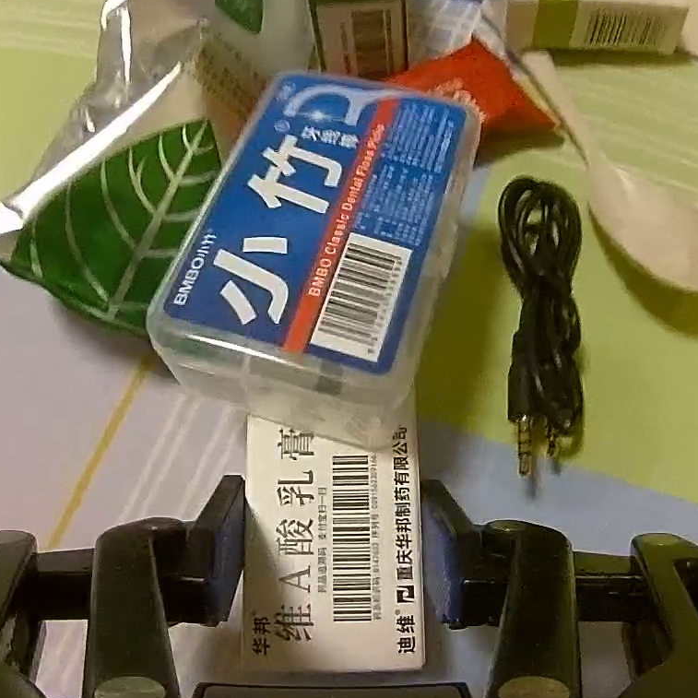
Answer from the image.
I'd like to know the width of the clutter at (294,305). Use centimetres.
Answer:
around 5.3 centimetres
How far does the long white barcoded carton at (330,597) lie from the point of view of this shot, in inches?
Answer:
around 4.9 inches
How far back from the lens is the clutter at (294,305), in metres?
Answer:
around 0.137 metres
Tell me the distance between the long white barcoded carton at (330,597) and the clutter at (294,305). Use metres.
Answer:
around 0.057 metres
